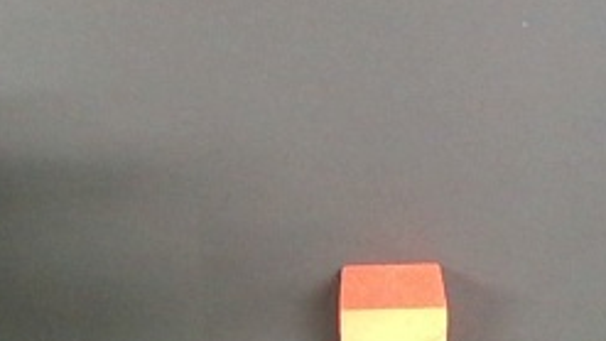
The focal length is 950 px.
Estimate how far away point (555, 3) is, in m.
0.543
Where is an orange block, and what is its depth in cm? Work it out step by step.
Location: (391, 305)
Edges: (342, 337), (445, 334)
Size in the image = √((445 - 342)² + (337 - 334)²) = 103 px
Real size ≈ 5.8 cm
Distance = focal length × real size / size in the image = 950 × 5.8 / 103 = 53.5 cm
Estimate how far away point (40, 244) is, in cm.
59.7
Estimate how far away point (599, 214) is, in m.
0.572
